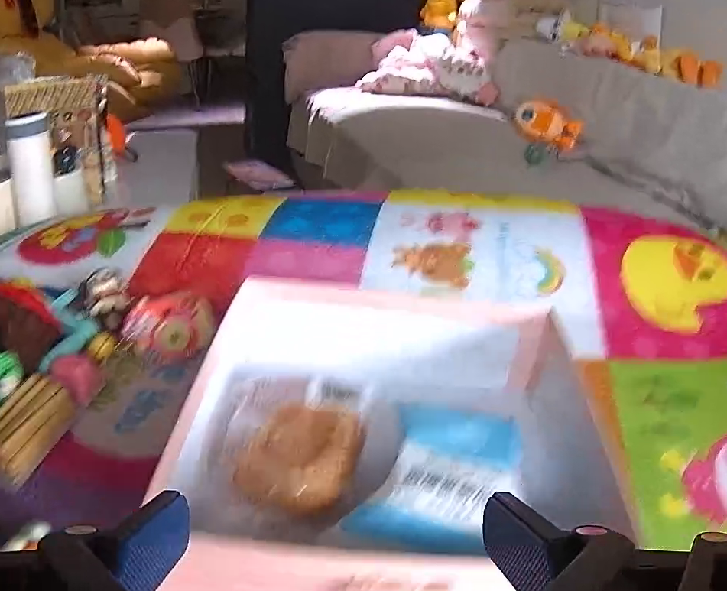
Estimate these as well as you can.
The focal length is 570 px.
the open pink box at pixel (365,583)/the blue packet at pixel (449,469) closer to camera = open pink box
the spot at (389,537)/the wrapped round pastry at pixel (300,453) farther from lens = wrapped round pastry at pixel (300,453)
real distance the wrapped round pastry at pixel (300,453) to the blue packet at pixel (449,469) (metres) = 0.07
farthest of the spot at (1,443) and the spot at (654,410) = spot at (654,410)
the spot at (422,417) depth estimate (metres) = 0.27
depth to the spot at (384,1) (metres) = 2.13
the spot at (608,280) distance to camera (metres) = 0.46
